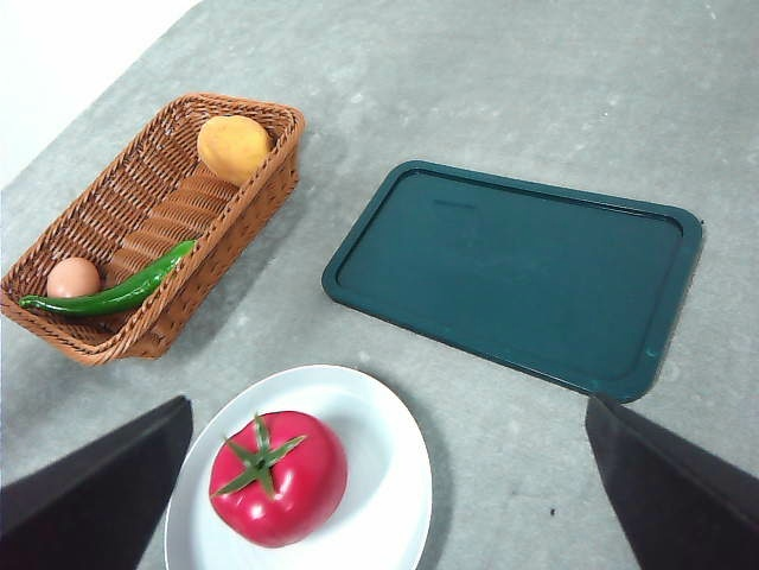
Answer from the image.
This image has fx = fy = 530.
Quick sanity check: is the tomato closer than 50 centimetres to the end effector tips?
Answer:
yes
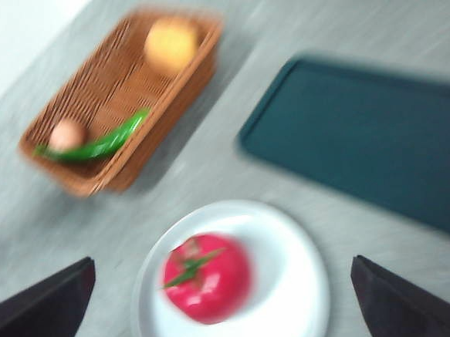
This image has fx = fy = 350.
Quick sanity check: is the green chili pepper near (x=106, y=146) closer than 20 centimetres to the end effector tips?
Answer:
no
